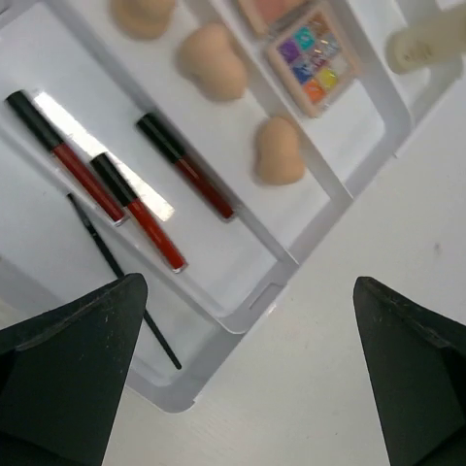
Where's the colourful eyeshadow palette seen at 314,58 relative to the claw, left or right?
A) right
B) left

A)

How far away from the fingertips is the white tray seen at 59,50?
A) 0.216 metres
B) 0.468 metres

A)

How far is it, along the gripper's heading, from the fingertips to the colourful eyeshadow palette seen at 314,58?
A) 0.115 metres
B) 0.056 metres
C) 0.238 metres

C)

